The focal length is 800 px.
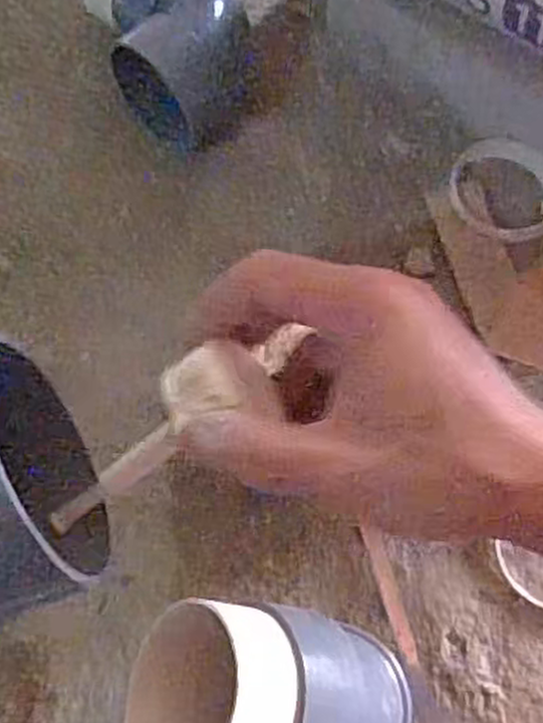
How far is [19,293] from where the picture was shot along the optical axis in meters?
0.652

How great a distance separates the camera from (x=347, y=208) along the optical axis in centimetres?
67.3

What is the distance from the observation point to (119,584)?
1.759 ft

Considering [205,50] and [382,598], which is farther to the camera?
[205,50]

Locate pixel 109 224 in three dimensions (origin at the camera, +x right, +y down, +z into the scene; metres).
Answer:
(-0.136, -0.115, 0.679)

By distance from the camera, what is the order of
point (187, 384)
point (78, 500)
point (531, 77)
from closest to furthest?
point (187, 384), point (78, 500), point (531, 77)

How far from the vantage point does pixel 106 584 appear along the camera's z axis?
0.535 m

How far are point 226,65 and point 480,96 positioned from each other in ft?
0.703

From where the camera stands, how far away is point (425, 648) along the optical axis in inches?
20.12

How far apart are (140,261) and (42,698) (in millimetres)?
337

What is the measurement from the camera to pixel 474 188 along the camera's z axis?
668 mm

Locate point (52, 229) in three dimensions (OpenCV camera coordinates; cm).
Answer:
(-18.4, -11.1, 67.9)

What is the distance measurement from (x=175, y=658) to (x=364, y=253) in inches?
14.61

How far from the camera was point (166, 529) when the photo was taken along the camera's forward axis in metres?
0.548

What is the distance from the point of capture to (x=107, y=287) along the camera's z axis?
654 millimetres

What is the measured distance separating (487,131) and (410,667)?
42.9 cm

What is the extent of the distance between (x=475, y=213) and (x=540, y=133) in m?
0.080

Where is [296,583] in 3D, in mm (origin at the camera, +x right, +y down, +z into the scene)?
(17, 150, 533)

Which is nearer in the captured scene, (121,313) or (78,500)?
(78,500)

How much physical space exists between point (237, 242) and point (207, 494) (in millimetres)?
220

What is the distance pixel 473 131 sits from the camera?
671mm

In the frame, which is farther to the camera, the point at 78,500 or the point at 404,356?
the point at 78,500

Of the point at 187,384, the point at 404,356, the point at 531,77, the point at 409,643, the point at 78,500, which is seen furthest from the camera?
the point at 531,77
